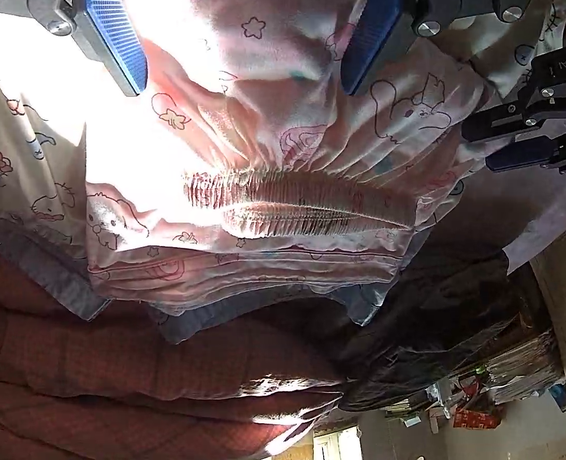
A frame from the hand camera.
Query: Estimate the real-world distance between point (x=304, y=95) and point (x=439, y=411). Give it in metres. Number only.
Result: 2.010
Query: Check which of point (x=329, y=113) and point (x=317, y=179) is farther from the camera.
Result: point (x=317, y=179)
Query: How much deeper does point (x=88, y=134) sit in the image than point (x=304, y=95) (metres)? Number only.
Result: 0.026
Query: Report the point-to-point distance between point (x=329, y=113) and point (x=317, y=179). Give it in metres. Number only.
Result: 0.041
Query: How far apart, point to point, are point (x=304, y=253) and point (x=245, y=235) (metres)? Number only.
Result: 0.099
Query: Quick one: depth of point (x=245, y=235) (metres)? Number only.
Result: 0.184
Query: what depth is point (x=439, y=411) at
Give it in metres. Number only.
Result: 1.484
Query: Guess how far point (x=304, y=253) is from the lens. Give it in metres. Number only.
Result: 0.273
